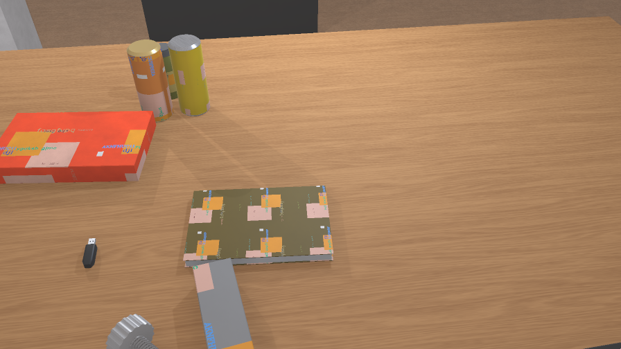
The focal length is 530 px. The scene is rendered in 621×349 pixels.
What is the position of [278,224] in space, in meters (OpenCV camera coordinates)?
(-0.044, 0.067, 0.720)

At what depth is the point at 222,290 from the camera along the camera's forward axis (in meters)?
0.61

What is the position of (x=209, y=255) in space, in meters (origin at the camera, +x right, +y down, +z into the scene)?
(-0.129, 0.103, 0.678)

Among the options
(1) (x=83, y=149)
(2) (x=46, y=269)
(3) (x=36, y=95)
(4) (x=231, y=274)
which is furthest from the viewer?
(3) (x=36, y=95)

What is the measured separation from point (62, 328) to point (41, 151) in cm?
31.6

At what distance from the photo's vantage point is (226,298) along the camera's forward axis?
0.60 meters

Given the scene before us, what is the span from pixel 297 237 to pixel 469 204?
259mm

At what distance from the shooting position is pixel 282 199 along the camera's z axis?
75.5cm

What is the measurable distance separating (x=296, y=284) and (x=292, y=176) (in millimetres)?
204

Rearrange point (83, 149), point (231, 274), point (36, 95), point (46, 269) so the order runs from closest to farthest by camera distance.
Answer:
point (231, 274), point (46, 269), point (83, 149), point (36, 95)

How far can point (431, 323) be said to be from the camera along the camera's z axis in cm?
61.9

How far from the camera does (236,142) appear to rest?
34.56 inches

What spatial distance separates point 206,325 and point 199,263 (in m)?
0.12

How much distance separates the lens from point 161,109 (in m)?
0.90

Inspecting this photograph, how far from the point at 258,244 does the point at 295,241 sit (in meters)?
0.05

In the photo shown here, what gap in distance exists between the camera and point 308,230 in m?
0.71

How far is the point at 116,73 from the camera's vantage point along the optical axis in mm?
1048

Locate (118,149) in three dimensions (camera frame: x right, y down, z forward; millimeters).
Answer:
(-294, -38, 813)

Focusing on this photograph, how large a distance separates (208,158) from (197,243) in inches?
7.64

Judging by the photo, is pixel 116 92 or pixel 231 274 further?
pixel 116 92

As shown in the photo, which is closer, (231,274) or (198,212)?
(231,274)

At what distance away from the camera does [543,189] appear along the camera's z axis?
793 mm

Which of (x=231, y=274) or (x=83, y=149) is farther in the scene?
(x=83, y=149)
